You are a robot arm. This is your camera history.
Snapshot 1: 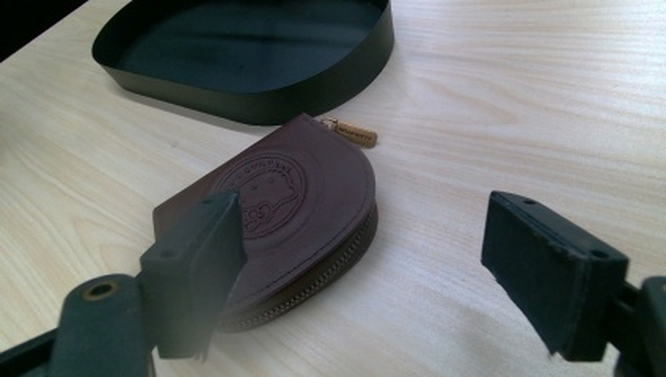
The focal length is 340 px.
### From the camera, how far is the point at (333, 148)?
17.0 cm

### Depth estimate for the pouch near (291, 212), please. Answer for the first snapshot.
15.3 cm

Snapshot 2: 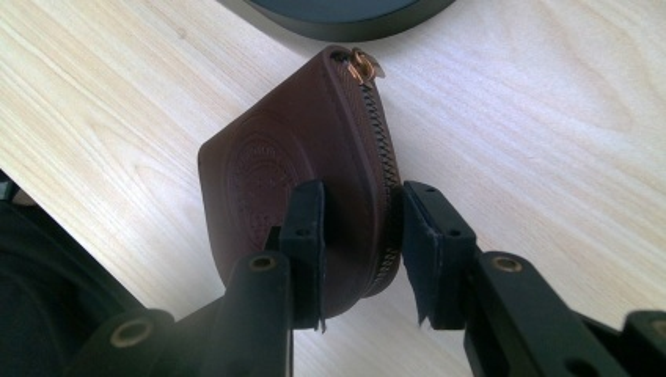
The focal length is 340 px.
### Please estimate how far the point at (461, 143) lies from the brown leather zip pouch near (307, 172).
8.4 cm

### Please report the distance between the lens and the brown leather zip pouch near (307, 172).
11.6 cm

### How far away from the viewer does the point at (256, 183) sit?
13.0 cm

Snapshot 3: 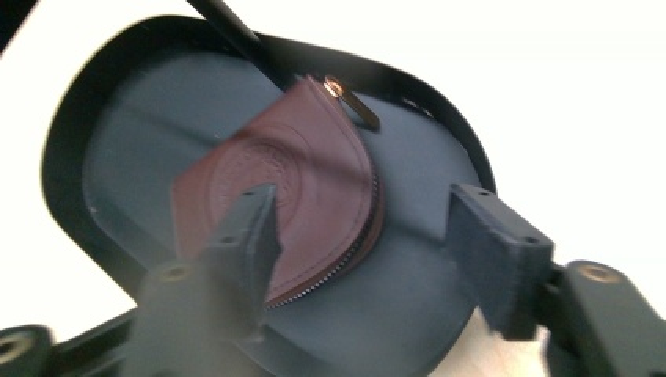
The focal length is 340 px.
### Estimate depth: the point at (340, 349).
15.0 cm

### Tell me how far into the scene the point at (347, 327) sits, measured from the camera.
15.2 cm

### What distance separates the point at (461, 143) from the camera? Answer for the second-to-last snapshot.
16.1 cm

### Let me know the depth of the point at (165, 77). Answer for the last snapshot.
24.9 cm

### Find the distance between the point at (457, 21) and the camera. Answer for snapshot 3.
17.8 cm

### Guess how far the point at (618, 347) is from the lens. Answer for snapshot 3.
5.0 cm

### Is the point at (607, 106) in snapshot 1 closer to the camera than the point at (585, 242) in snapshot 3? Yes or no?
no

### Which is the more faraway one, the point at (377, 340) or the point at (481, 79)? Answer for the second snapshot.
the point at (377, 340)

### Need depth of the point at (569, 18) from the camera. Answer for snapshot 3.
15.8 cm

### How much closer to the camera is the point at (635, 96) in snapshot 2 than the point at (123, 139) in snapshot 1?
12.7 cm

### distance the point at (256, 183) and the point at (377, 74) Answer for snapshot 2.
5.9 cm

